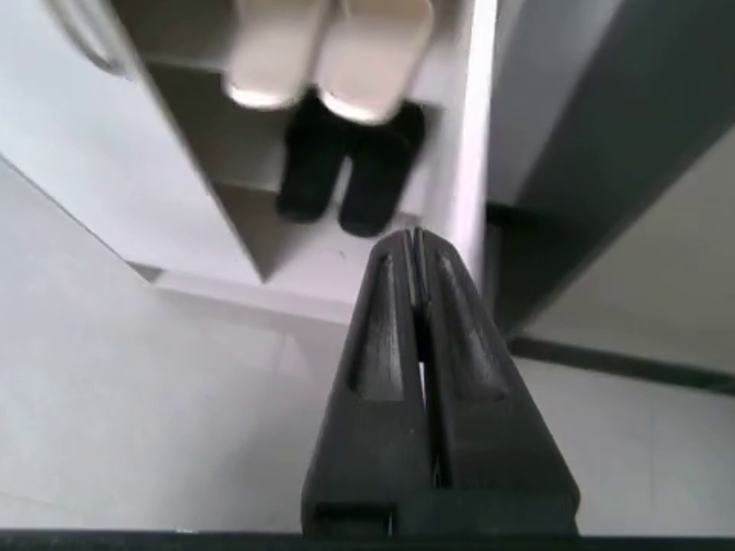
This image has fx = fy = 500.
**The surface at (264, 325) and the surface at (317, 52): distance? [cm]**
approx. 65.3cm

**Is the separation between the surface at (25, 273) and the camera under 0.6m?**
no

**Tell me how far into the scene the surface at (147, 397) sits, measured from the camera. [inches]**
approx. 40.1in

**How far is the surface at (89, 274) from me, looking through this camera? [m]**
approx. 1.096m

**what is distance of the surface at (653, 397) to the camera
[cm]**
approx. 99.9cm

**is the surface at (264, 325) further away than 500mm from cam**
yes

